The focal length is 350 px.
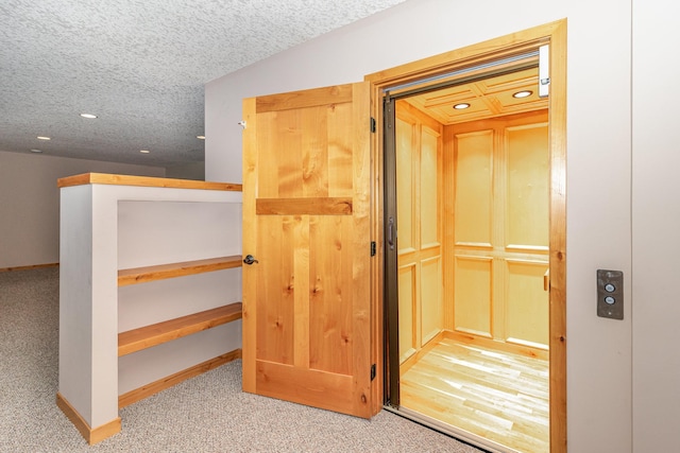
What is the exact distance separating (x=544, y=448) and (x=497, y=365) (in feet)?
3.79

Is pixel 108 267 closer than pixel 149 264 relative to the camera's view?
Yes

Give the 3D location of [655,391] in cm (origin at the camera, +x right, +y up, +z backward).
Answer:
(125, -66, -140)

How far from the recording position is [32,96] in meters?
3.69

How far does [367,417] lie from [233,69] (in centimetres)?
284

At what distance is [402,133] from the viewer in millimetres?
2965

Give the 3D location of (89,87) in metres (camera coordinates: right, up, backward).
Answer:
(-2.44, 1.36, -3.45)

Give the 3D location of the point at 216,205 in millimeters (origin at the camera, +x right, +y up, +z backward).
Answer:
(-1040, 179, -2971)

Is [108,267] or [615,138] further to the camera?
[108,267]

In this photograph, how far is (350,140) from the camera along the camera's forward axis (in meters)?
2.16

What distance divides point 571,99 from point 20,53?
3.67 metres

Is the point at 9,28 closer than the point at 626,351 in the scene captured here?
No

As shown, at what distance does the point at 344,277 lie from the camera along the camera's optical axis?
221 cm

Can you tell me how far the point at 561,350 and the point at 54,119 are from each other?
6008mm

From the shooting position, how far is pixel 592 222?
152 centimetres

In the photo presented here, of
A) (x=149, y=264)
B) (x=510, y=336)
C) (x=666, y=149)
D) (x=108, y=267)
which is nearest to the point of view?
(x=666, y=149)

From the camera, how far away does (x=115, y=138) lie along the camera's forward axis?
595cm

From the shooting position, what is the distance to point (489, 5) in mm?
1768

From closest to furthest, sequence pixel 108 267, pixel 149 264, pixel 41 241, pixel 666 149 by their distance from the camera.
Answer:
pixel 666 149 → pixel 108 267 → pixel 149 264 → pixel 41 241

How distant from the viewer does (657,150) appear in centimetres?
138

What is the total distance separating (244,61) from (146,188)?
1329 millimetres

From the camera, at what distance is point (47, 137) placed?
5855mm

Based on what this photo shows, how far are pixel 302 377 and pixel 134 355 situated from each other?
118 cm
